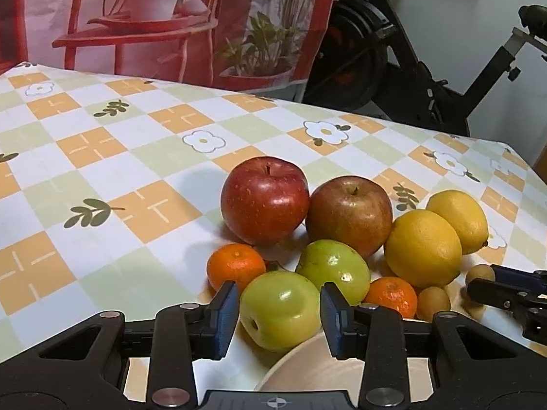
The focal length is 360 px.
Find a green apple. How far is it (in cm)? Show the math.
Position in the image: (326, 261)
Endpoints: (302, 252), (369, 284)
Size in pixels = √((369 − 302)² + (284 − 252)²) = 74 px
Real size ≈ 4.8 cm
Distance from the camera = focal length × real size / size in pixels = 360 × 4.8 / 74 = 23.4 cm
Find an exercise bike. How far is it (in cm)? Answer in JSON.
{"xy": [350, 74], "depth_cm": 134.7}
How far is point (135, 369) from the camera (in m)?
0.17
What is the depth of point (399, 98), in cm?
127.3
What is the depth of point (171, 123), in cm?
37.9
